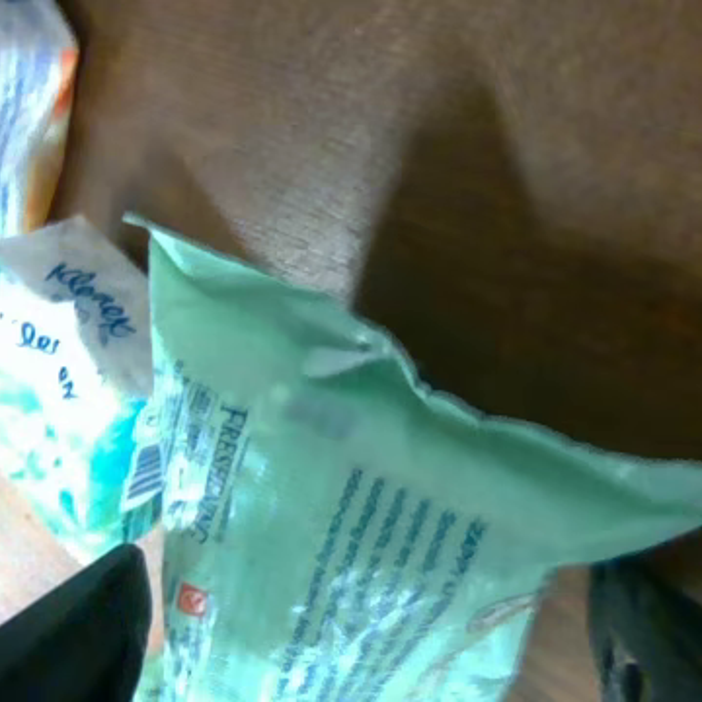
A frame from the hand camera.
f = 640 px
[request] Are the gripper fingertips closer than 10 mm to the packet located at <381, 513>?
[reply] No
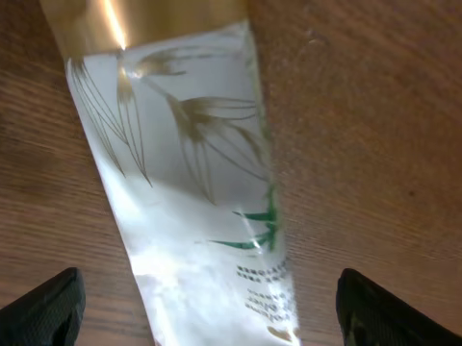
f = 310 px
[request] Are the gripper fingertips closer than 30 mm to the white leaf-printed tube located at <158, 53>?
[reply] No
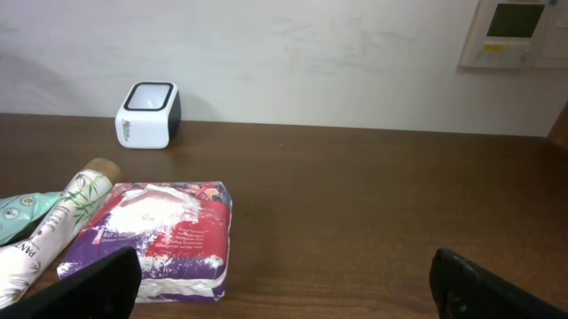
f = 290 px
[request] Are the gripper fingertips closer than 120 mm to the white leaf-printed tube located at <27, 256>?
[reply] No
